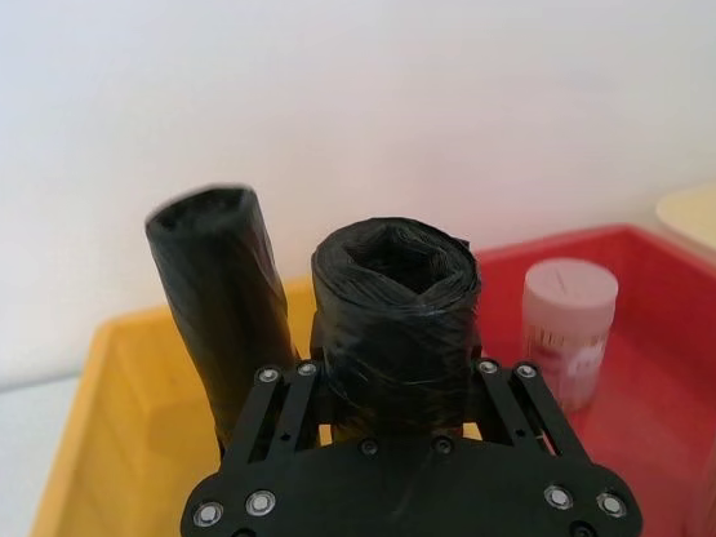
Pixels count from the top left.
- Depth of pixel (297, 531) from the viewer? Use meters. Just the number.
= 0.092
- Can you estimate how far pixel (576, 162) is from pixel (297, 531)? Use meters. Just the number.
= 0.396
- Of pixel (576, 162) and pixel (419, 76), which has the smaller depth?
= pixel (419, 76)
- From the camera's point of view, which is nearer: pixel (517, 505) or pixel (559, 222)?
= pixel (517, 505)
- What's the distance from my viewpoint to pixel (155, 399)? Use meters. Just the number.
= 0.334
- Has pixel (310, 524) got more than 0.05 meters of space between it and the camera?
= Yes
